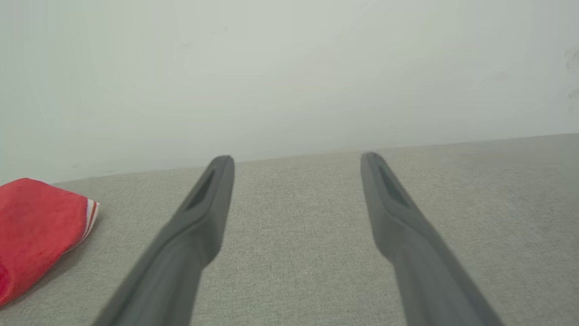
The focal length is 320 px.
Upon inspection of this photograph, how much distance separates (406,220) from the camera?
74 millimetres

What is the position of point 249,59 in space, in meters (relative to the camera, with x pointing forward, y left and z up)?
(0.602, 0.076, 0.198)

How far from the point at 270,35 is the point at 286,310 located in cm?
48.2

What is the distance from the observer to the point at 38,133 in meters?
0.644

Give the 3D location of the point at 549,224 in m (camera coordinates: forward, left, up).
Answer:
(0.314, -0.271, -0.065)

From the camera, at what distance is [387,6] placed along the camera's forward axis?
57.3cm

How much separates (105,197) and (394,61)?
0.550 meters

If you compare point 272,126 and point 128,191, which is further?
point 272,126

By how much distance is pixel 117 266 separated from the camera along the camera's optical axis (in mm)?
314

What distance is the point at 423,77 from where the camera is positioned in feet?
2.104

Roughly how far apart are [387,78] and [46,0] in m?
0.629

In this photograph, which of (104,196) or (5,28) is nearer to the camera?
(104,196)

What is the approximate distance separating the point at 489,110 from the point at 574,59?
0.223 m

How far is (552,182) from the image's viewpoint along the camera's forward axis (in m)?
0.380

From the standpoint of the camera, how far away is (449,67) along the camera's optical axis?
63.5 centimetres

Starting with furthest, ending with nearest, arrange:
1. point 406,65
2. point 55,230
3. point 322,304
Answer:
point 406,65, point 55,230, point 322,304

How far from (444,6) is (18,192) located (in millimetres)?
707

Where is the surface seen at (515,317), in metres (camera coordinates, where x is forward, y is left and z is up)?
(0.235, -0.172, -0.119)

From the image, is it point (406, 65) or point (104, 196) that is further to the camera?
point (406, 65)

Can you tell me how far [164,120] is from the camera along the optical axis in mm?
646

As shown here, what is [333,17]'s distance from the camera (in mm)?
576

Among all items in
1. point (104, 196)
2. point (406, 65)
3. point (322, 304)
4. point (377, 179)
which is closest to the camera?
point (377, 179)

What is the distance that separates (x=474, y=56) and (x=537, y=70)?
168mm
